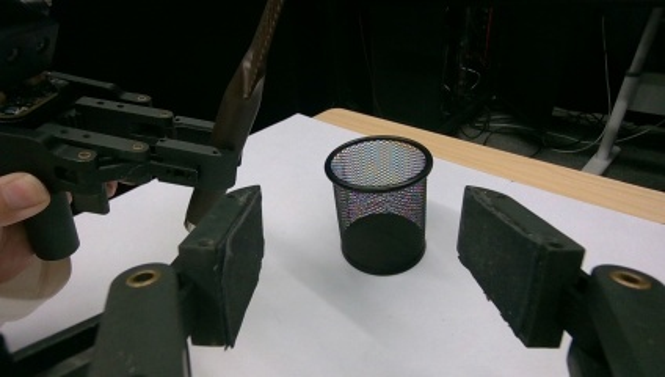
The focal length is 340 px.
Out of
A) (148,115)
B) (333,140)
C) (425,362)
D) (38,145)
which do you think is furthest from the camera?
(333,140)

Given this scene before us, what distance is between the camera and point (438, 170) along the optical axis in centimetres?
43.6

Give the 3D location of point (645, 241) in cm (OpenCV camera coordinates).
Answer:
(27.9, 4.7, 30.2)

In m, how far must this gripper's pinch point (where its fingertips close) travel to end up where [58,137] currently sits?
0.144

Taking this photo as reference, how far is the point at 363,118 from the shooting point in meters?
0.645

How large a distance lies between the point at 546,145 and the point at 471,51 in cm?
61.5

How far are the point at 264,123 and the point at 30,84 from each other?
1292 millimetres

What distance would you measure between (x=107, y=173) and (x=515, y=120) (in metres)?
2.071

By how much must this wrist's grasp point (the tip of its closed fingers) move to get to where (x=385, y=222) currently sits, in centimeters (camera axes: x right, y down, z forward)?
(3.4, 2.1, 16.3)

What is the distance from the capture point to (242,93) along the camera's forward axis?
0.158 meters

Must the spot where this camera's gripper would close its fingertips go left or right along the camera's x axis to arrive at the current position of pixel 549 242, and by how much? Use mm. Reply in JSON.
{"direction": "right", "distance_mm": 31}

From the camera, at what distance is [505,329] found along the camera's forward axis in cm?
25.3

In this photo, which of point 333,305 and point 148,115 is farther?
point 333,305

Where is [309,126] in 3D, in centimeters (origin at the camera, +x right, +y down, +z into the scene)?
(-3.8, -10.7, 59.6)

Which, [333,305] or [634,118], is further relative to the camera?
[634,118]

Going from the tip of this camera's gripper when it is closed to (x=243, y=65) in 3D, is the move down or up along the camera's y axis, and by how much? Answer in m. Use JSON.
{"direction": "up", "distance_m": 0.063}

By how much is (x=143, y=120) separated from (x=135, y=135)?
0.012 metres

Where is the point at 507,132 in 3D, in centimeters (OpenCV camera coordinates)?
(91.2, -28.6, 176.3)

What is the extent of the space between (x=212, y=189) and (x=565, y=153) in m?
1.781

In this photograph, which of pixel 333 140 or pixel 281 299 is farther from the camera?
pixel 333 140

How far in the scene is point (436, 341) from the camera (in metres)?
0.251

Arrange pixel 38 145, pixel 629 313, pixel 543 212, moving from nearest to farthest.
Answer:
pixel 629 313 < pixel 38 145 < pixel 543 212

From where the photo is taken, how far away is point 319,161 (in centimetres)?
49.4

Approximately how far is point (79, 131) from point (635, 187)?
530 mm

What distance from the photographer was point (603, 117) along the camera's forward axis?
5.323 feet

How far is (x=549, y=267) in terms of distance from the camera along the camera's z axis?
0.198 feet

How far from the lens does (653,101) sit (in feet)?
4.098
